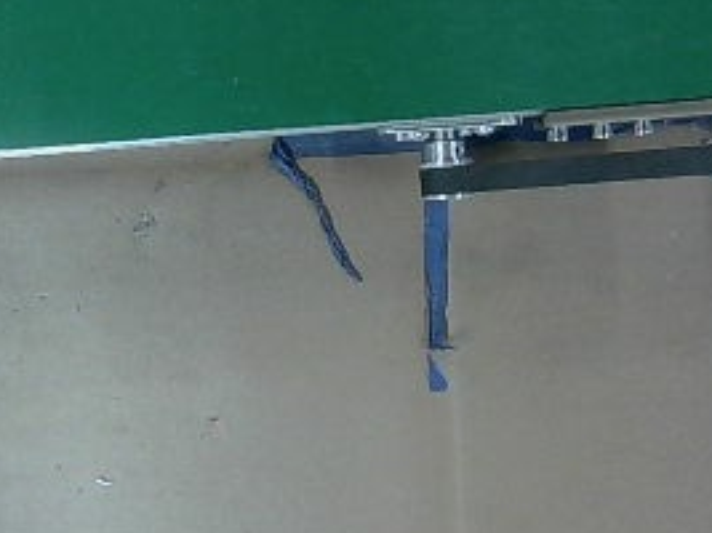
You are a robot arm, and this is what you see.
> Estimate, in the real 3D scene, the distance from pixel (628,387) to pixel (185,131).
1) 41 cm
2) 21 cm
2) 21 cm
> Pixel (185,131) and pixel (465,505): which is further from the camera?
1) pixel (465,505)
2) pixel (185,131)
1) pixel (465,505)
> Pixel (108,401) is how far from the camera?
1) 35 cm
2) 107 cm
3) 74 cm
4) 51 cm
4) 51 cm
